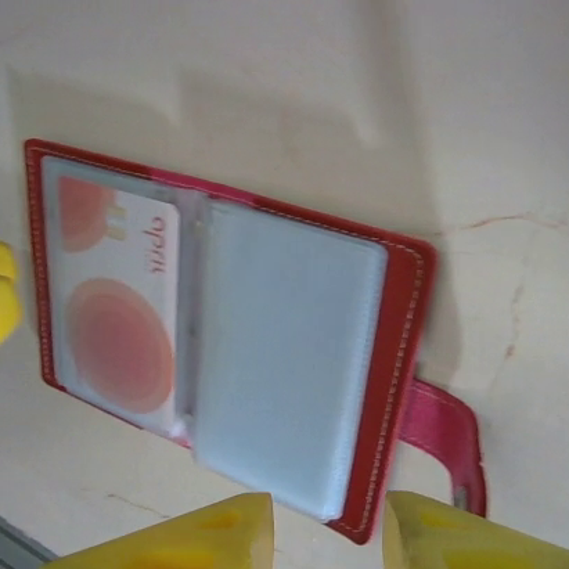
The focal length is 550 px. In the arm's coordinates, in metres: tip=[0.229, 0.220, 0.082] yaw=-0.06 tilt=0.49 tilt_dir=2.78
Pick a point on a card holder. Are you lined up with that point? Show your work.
Card holder: pixel (288, 308)
Where the gripper would land: (441, 375)
Error right in the picture ~ -0.043 m
Error up in the picture ~ 0.016 m
Picture right, in the arm's axes = (cos(yaw), sin(yaw)) = (cos(-0.06), sin(-0.06)) = (0.998, -0.060)
Picture up, in the arm's axes = (-sin(yaw), cos(yaw)) = (0.060, 0.998)
Move = error right * picture right + error up * picture up = -0.043 * (0.998, -0.060) + 0.016 * (0.060, 0.998) = (-0.042, 0.019) m
Target = tip + move = (0.229, 0.220) + (-0.042, 0.019) = (0.187, 0.239) m
Distance to move = sqrt((-0.042)**2 + 0.019**2) = 0.046 m
Lined up (within 0.02 m)? 0.046 >= 0.02, so no
